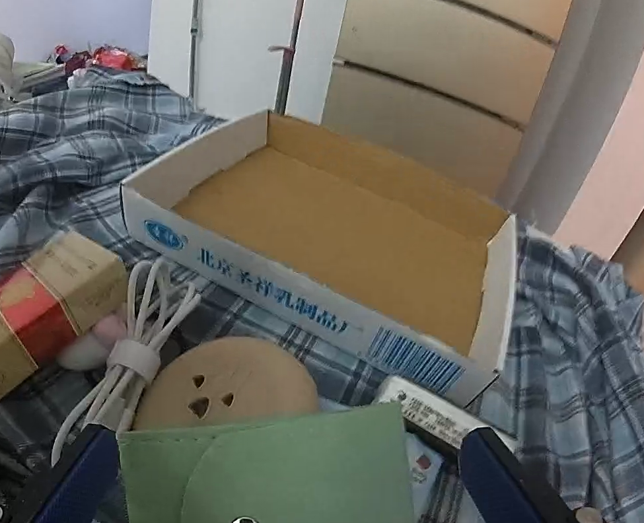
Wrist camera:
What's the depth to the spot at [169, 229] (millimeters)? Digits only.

224

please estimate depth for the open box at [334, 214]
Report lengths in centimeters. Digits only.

32.0

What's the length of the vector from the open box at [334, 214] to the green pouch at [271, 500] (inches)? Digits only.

9.5

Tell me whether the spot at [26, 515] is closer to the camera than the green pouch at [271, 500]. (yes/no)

yes

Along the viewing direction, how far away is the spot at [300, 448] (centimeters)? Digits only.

11.6

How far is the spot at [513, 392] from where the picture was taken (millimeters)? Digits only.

227

